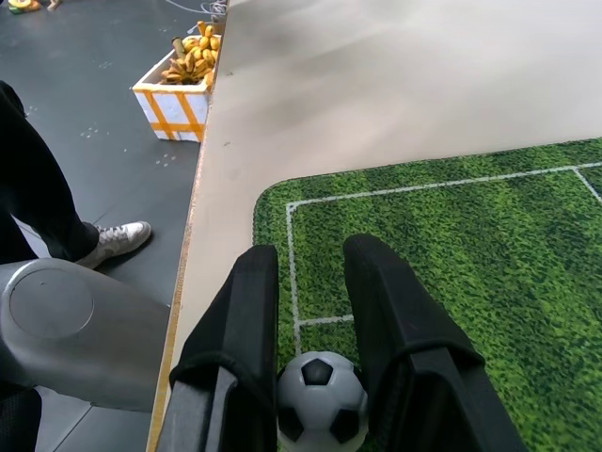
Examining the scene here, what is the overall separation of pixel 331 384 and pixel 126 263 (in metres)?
1.01

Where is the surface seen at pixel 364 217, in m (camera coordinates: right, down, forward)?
(0.026, -0.003, 0.143)

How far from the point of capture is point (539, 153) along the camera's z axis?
152mm

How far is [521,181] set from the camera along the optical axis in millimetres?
143

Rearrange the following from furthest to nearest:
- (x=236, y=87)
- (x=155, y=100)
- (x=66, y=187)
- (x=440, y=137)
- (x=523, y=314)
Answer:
(x=155, y=100) → (x=66, y=187) → (x=236, y=87) → (x=440, y=137) → (x=523, y=314)

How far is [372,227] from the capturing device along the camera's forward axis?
0.14m

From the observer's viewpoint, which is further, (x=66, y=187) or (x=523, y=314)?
(x=66, y=187)

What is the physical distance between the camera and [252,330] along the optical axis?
0.06 metres

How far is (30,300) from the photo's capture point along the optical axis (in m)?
0.25

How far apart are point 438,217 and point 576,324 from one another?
0.173 ft

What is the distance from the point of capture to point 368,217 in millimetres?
143

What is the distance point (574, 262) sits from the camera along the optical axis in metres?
0.12

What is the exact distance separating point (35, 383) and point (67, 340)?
0.05 metres

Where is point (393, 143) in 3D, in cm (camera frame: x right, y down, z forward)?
(4.5, -3.8, 17.2)

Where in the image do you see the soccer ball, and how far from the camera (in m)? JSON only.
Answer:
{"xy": [322, 411], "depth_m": 0.071}

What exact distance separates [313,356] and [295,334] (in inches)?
1.35

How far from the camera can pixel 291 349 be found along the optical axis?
0.11 meters

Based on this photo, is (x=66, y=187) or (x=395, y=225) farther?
(x=66, y=187)
